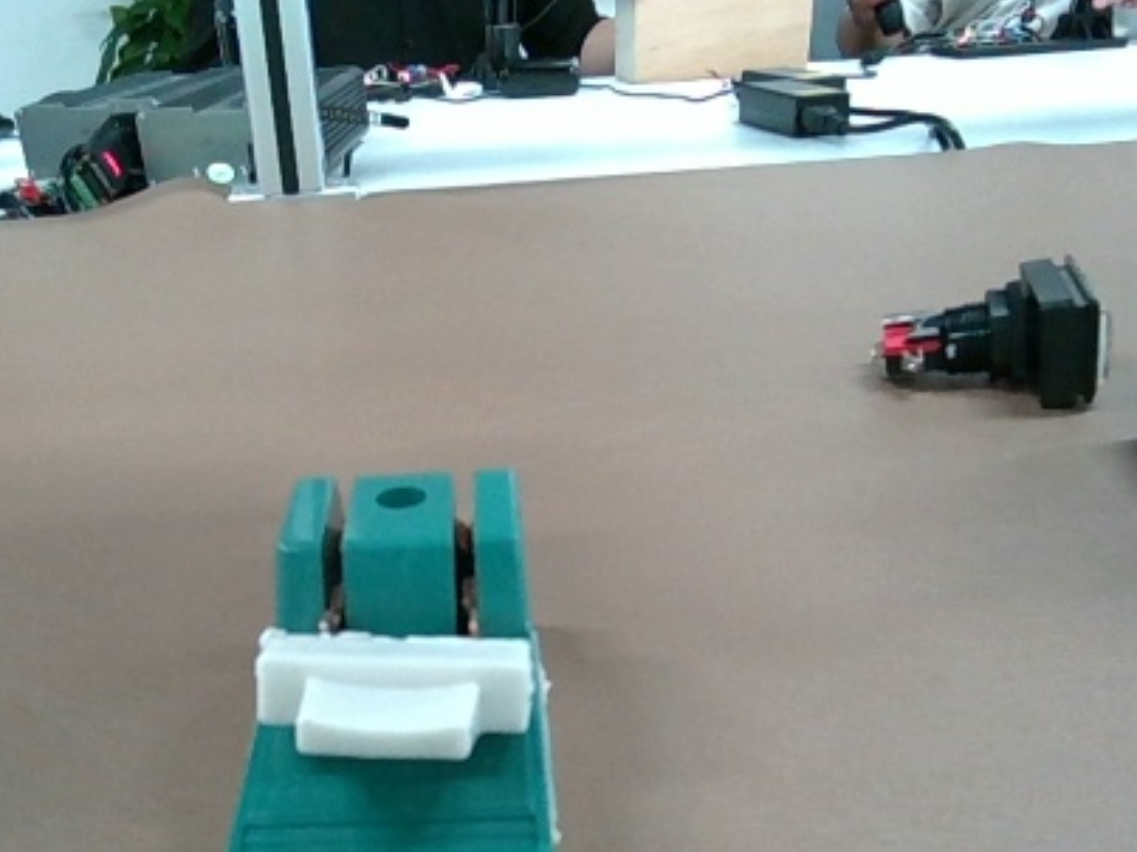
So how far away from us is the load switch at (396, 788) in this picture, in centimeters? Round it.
15 centimeters.
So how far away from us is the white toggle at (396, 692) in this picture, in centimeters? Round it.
16 centimeters.
